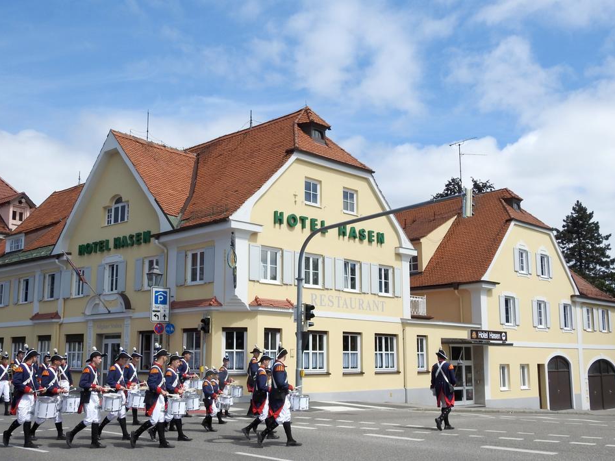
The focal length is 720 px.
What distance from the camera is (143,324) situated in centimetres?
2839

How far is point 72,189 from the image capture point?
136ft

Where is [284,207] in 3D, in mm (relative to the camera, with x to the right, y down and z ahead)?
(-882, -894, 27835)

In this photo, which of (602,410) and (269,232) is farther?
(602,410)

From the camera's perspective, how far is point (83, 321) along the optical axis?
3140 cm

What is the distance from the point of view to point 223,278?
2570 cm

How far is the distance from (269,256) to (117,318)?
736cm

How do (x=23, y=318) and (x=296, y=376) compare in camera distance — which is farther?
(x=23, y=318)

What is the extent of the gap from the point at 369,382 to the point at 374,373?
0.53 metres

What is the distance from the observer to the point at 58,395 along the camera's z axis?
13.7 m

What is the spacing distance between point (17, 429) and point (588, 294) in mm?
36214

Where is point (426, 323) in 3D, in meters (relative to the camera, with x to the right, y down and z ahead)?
(5.32, 4.15, 32.05)

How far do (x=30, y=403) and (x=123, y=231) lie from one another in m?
17.7

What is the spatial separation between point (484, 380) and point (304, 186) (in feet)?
44.0

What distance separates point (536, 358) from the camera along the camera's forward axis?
3803 centimetres

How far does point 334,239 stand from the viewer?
29563mm

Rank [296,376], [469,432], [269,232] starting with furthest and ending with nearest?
1. [269,232]
2. [296,376]
3. [469,432]

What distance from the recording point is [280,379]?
13.8 metres

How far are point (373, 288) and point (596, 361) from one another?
19699 mm

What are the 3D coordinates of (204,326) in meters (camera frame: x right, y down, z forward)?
(-3.53, 3.29, 24.66)

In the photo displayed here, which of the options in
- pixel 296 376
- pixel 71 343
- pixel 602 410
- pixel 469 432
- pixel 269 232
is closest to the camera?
pixel 469 432

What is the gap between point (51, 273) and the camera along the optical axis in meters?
34.3
